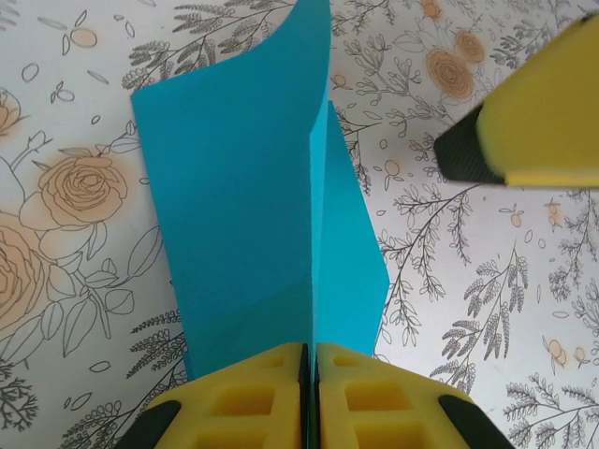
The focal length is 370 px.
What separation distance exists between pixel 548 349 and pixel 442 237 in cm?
8.6

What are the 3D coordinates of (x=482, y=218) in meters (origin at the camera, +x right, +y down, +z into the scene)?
(0.102, -0.004, 0.206)

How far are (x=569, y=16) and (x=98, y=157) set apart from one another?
0.425 meters

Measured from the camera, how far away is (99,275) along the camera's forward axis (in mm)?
121

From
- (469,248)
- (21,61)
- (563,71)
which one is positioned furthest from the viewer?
(469,248)

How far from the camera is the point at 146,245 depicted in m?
0.130

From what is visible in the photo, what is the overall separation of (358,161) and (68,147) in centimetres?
12.4

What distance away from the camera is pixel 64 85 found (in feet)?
0.447

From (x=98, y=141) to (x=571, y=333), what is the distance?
0.257m

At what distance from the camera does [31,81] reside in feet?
0.432

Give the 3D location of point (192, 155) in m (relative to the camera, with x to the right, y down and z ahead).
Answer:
(-0.043, -0.027, 0.143)

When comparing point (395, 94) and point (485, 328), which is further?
point (395, 94)

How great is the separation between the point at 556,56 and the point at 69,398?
5.94 inches

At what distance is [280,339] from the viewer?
11.8 centimetres

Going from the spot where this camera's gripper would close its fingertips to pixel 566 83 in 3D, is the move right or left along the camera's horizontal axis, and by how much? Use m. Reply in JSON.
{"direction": "right", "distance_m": 0.048}

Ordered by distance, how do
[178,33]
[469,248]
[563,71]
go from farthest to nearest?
[469,248] > [178,33] > [563,71]

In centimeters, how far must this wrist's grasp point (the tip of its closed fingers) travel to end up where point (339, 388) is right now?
2.8

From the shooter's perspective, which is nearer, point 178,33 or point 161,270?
point 161,270

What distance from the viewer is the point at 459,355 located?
17.0 centimetres

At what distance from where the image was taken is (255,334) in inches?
4.73

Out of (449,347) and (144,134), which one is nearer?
(144,134)

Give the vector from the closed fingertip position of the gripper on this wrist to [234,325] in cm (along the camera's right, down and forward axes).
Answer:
(-2.5, 0.0, 3.1)

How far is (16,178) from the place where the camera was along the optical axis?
0.120 meters

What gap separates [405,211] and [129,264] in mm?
128

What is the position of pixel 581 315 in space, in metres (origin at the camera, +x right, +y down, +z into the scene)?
(0.166, 0.054, 0.214)

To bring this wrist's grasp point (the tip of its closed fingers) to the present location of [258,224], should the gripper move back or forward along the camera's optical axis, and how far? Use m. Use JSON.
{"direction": "forward", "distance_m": 0.042}

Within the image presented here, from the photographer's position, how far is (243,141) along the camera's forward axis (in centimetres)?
14.7
